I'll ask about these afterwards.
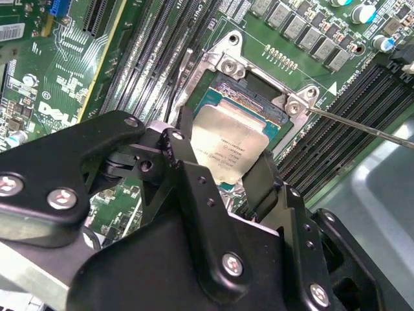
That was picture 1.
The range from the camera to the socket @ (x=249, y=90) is 6.0 inches.
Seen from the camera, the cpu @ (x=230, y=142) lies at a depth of 5.5 inches.
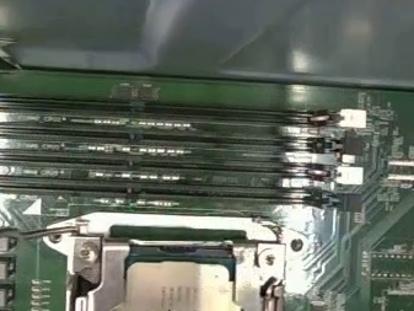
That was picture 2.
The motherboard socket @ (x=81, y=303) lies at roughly 7.0 inches from the camera.
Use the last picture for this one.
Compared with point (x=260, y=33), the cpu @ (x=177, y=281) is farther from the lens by 2.2 inches.
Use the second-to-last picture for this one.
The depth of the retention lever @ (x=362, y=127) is 4.5 inches.
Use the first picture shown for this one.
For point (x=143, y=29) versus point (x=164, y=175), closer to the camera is point (x=164, y=175).
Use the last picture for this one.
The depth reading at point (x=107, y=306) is 7.1 inches.
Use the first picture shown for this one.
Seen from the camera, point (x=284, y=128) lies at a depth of 6.5 inches.
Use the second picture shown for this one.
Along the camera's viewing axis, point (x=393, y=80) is 7.7 inches out.
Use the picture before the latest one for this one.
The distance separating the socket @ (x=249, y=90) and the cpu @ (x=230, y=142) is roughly 1.4 inches.
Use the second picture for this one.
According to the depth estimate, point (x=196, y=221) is 7.5 inches from the camera.
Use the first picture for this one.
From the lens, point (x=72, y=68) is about 6.0 inches away.
